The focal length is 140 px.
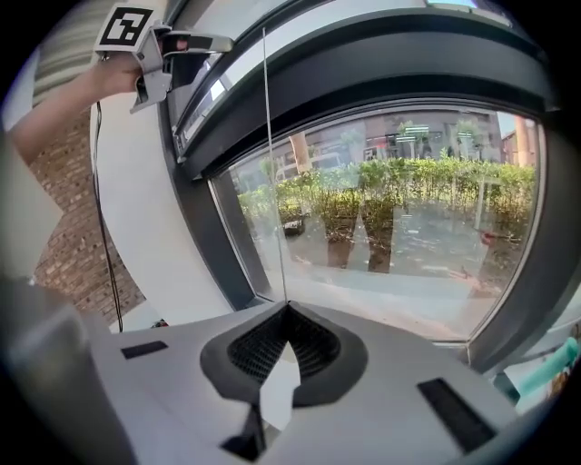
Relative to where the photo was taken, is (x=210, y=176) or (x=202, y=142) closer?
(x=202, y=142)

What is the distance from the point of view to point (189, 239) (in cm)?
42.3

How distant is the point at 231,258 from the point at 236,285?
0.414ft

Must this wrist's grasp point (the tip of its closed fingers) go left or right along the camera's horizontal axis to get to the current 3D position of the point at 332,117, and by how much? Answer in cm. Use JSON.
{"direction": "right", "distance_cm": 7.8}

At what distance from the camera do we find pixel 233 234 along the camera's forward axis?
531 mm

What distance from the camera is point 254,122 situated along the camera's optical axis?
17.8 cm

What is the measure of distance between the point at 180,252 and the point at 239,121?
0.439 meters

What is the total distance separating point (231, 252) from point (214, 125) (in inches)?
17.48

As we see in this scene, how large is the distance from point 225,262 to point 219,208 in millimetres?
212

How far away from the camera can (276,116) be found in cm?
16.0

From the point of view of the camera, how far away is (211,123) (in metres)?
0.206

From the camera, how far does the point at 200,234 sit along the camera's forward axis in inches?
17.25

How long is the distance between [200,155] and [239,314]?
0.375m

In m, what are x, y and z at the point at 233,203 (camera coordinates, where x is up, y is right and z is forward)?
(0.117, -0.222, 0.512)

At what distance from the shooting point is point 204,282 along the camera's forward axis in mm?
468

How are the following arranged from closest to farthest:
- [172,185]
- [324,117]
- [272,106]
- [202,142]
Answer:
1. [272,106]
2. [324,117]
3. [202,142]
4. [172,185]

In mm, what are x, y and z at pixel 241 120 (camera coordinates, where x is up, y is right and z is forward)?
(191, -83, 186)

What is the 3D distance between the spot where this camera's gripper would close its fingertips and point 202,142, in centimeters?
36.3

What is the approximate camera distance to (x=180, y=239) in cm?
39.7

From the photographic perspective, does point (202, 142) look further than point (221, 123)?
Yes

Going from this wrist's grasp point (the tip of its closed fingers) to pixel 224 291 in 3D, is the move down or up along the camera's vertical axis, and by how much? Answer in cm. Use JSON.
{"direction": "down", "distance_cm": 18.4}

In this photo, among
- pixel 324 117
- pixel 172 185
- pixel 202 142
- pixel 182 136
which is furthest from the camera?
pixel 172 185

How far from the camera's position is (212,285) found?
494 millimetres

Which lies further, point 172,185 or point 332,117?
point 172,185

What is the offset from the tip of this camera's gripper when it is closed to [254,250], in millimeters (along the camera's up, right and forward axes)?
(-21, -152, 495)

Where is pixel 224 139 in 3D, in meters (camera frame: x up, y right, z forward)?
(0.184, -0.128, 0.222)

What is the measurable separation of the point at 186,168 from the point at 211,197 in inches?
5.34
